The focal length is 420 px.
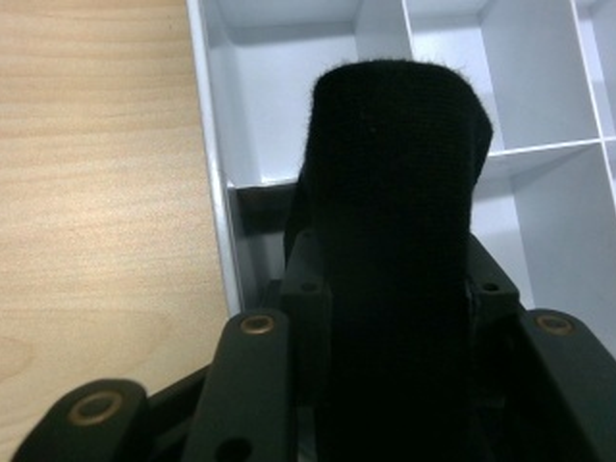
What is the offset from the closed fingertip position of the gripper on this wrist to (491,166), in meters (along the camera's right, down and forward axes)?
(0.047, -0.030, 0.035)

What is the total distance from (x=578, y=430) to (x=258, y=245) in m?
0.129

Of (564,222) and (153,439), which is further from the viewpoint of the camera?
(564,222)

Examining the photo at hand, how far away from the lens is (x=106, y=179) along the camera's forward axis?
0.168m

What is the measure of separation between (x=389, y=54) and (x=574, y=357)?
11.8 cm

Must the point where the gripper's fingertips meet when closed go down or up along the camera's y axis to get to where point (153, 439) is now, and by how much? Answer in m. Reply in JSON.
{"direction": "down", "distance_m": 0.024}

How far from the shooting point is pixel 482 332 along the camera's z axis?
0.244 ft

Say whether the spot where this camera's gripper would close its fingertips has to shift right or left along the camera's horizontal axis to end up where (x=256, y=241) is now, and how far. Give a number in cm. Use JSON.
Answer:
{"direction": "left", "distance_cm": 3.9}

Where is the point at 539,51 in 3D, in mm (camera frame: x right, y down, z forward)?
(89, -69, 153)

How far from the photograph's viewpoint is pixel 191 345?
0.166m

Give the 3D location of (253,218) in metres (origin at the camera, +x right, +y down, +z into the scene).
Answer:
(-0.021, -0.005, 0.166)

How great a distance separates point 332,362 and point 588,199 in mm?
118

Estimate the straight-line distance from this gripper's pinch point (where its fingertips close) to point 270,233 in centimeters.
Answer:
7.0

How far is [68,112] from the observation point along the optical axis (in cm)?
16.8

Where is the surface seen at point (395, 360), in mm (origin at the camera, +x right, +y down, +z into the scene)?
(16, 24, 75)

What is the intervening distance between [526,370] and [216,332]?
12.6 cm

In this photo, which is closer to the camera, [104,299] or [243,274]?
[243,274]

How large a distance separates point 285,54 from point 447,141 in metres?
0.129

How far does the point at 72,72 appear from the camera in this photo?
0.170 meters

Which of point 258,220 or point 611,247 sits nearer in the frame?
point 611,247

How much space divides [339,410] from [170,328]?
0.105m

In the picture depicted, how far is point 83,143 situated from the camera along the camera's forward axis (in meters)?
0.168

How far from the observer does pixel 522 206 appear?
17.8 cm

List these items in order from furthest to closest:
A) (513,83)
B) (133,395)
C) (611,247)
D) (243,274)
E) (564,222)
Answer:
(513,83)
(564,222)
(611,247)
(243,274)
(133,395)

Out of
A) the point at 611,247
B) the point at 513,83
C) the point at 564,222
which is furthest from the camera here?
the point at 513,83

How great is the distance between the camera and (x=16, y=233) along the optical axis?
6.40 inches

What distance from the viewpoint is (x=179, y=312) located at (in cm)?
16.6
